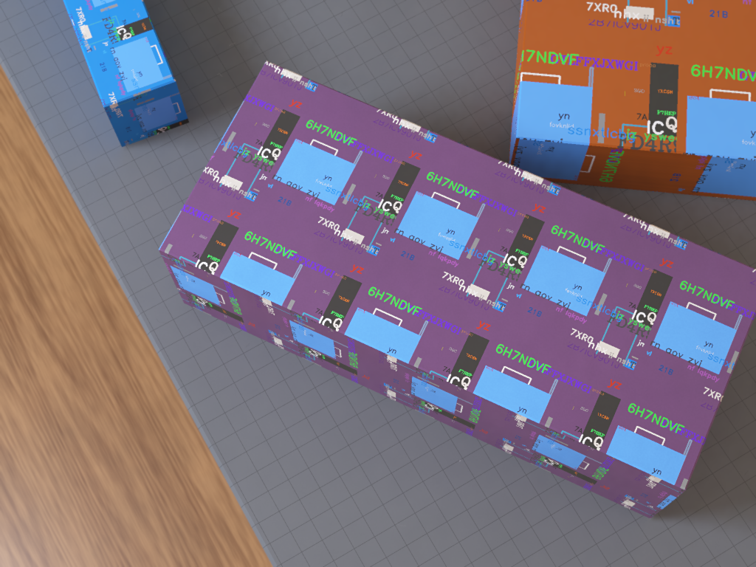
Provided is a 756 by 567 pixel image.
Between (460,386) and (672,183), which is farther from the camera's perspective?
(672,183)

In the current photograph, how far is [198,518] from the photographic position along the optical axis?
4.282 ft

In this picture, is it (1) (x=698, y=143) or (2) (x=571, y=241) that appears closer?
(2) (x=571, y=241)

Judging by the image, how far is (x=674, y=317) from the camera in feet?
1.83

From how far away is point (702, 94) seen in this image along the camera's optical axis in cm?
62.6

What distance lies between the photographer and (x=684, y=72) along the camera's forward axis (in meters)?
0.63

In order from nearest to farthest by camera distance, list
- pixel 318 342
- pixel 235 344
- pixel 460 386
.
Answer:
1. pixel 460 386
2. pixel 318 342
3. pixel 235 344

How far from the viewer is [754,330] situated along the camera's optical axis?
2.089 feet

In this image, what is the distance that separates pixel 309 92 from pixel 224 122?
0.313ft

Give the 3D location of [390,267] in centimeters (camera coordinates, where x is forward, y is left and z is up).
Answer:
(56.6, -0.6, 0.7)

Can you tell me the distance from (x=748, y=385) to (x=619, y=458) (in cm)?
12.3

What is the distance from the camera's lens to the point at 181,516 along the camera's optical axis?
1306mm

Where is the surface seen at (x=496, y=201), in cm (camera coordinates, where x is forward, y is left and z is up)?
(57.7, -5.4, 3.7)

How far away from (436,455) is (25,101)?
0.955ft

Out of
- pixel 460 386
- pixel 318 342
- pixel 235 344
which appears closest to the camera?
pixel 460 386

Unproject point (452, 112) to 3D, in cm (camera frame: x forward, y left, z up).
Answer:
(67.8, -4.0, 9.1)

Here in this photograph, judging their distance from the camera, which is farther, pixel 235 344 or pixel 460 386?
pixel 235 344

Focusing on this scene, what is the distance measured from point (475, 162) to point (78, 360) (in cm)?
87.2

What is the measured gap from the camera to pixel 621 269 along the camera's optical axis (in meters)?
0.56

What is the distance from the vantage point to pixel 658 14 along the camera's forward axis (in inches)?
25.23

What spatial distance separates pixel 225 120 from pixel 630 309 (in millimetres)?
247

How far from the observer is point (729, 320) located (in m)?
0.56

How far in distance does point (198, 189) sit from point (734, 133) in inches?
10.24
